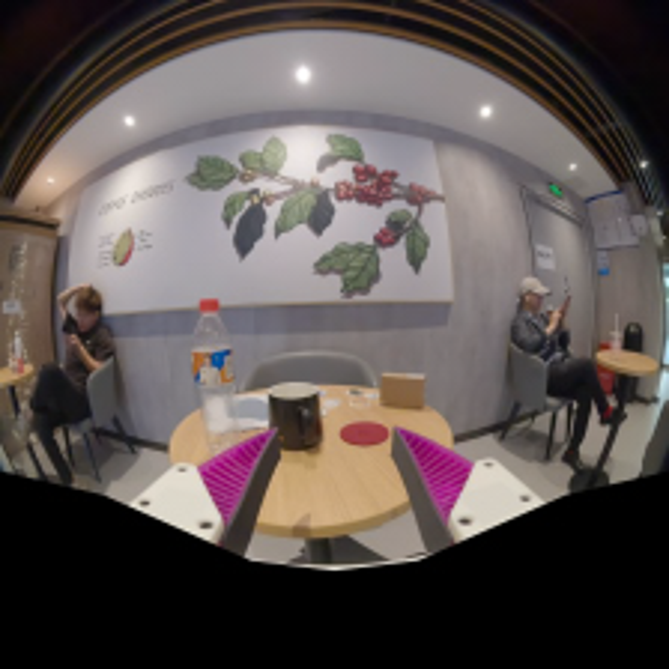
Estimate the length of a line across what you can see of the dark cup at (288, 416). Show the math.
True span: about 8.4 cm
Edges: (270, 416), (321, 416)
Span in pixels = 321 - 270 = 51 px
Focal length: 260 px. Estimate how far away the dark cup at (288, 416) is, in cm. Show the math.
Depth = focal length * true span / span in pixels = 260 * 8.4 / 51 = 42.8 cm
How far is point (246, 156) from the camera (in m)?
1.342
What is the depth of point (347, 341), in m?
1.556
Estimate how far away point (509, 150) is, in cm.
157.5
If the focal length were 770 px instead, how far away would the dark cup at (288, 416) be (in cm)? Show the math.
Depth = focal length * true span / span in pixels = 770 * 8.4 / 51 = 126.8 cm
